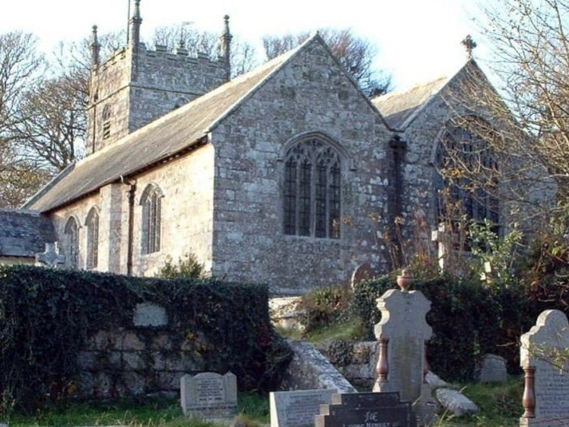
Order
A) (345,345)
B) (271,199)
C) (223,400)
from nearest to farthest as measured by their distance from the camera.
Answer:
(223,400) → (345,345) → (271,199)

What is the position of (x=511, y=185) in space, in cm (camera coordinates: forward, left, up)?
(1900, -446, 54)

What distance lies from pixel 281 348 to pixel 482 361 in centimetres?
379

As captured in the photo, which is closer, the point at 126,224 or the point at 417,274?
the point at 417,274

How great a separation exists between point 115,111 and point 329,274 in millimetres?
17808

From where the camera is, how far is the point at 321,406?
735cm

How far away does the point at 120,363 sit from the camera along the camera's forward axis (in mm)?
14296

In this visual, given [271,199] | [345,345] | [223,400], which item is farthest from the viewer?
[271,199]

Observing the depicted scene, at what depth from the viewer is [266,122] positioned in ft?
74.0

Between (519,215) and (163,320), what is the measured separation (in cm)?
642

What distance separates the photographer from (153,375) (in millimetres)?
14532

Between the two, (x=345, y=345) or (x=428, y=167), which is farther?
(x=428, y=167)

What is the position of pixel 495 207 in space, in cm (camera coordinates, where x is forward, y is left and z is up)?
(2279, -498, 13)

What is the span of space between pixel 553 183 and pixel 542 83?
14.5 ft

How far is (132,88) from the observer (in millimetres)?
37280

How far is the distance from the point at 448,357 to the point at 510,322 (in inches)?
65.0

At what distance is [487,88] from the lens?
1462 cm

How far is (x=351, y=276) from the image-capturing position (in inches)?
856

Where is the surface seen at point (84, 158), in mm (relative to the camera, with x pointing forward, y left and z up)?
(36823, 7655, 2113)

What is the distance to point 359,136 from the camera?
23714 mm

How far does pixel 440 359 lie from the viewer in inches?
646

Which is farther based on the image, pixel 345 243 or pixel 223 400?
pixel 345 243

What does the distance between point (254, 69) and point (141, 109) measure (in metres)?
11.6
